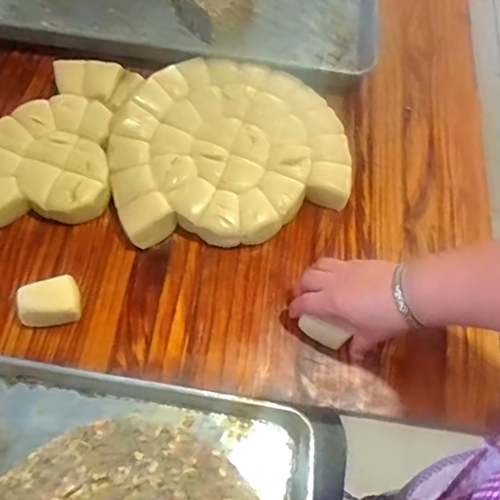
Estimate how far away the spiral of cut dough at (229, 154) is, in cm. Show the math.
Endpoints: (106, 153), (350, 153)
Physical size ≈ 32.3 cm
Apparent size = 350 − 106 = 244 px
Focal length ≈ 500 px
Depth = focal length × physical size ÷ apparent size = 500 × 32.3 ÷ 244 = 66.2 cm
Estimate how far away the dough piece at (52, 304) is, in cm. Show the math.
Endpoints: (16, 301), (81, 301)
Physical size ≈ 7.3 cm
Apparent size = 81 − 16 = 65 px
Depth = focal length × physical size ÷ apparent size = 500 × 7.3 ÷ 65 = 56.2 cm
